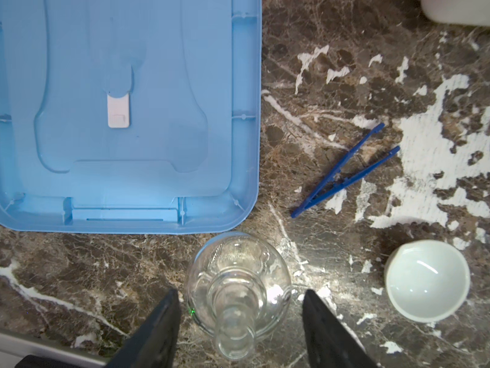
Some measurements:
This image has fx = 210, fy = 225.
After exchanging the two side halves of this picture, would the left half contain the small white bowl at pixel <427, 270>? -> Yes.
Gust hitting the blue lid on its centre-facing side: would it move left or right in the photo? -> Left.
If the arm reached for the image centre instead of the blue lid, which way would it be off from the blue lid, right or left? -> Right.
